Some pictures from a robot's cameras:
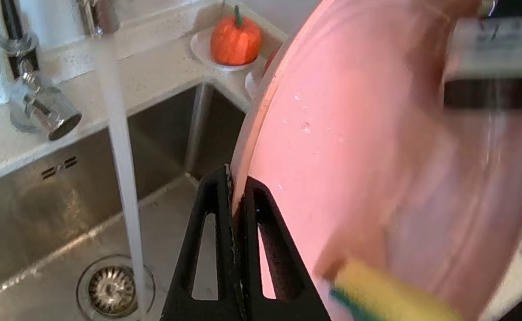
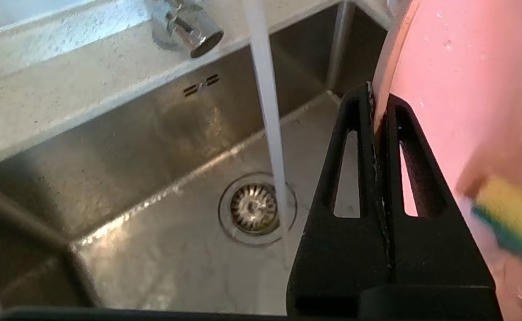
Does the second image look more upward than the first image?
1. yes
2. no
2.
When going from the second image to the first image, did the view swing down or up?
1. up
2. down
1.
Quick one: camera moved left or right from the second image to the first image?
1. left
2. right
2.
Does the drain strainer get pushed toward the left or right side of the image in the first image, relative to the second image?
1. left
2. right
1.
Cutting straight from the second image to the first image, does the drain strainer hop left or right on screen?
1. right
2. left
2.
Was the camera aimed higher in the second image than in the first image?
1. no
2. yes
1.
